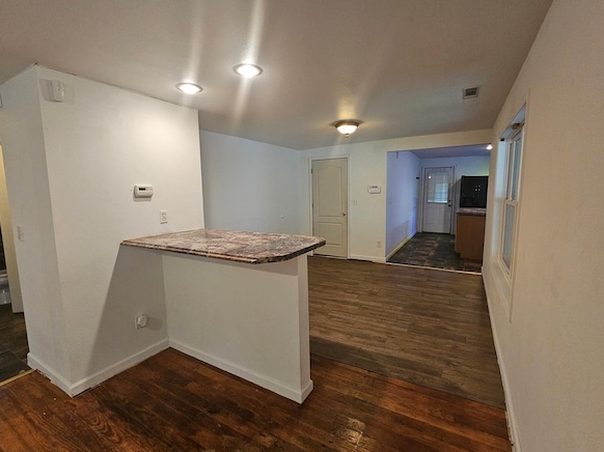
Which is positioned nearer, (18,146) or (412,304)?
(18,146)

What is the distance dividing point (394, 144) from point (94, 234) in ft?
14.2

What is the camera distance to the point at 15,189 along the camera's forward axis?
2070mm

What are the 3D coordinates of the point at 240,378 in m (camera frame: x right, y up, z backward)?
(-0.46, -1.16, -2.11)

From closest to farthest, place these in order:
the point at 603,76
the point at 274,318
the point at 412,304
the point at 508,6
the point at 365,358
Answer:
the point at 603,76
the point at 508,6
the point at 274,318
the point at 365,358
the point at 412,304

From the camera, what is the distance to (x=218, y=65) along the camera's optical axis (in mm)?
1782

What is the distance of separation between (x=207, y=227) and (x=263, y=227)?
1169mm

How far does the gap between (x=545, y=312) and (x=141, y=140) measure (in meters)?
2.83

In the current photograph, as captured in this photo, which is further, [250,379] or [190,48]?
[250,379]

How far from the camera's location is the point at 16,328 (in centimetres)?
293

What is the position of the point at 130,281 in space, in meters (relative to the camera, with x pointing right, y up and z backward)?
(-1.40, -0.45, -2.29)

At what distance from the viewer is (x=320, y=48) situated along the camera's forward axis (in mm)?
1567

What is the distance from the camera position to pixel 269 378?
1987 mm

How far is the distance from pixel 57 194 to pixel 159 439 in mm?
1651

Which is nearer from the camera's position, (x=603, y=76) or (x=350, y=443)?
(x=603, y=76)

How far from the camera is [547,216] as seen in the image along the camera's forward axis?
1.17 m

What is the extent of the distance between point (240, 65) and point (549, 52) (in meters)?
1.67

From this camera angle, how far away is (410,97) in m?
2.45

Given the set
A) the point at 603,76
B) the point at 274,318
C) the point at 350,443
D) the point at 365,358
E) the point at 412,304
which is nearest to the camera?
the point at 603,76

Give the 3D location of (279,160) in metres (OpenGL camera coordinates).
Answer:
(-0.41, 1.25, -5.13)

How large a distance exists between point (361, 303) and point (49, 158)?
10.3ft

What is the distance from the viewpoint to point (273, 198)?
5035 mm

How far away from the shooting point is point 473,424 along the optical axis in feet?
5.33
